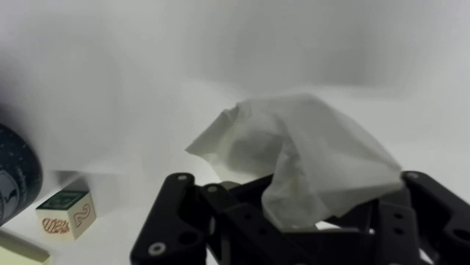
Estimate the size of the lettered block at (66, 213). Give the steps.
Actual span: about 4.7 cm
Edges: (58, 191), (76, 238)
Apparent span = sqrt((76 - 58)^2 + (238 - 191)^2) = 50 px
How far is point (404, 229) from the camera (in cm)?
8.2
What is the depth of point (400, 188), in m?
0.110
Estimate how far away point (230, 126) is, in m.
0.161
